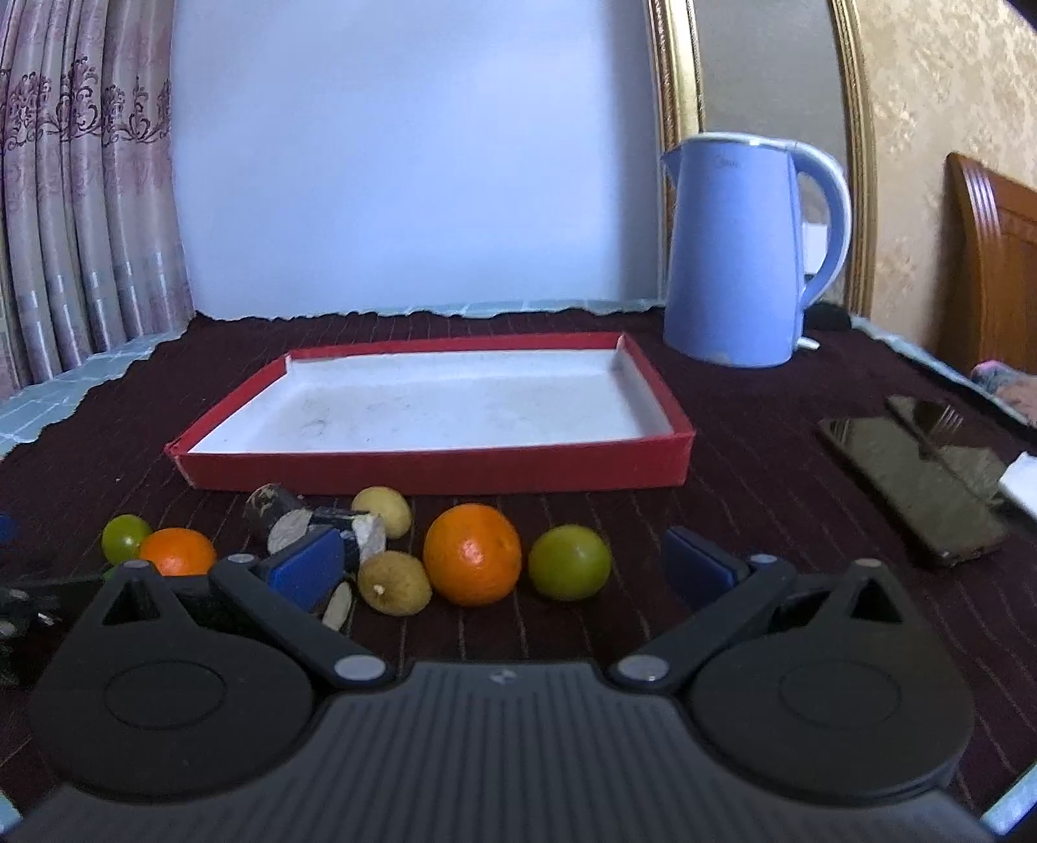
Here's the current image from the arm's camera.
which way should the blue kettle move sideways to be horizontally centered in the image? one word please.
left

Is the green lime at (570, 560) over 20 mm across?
yes

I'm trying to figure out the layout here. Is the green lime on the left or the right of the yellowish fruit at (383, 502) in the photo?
right

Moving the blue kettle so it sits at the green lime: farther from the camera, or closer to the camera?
closer

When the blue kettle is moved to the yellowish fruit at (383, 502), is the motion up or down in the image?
down

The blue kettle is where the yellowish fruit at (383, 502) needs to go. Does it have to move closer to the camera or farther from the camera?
farther

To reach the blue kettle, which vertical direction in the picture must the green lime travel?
up

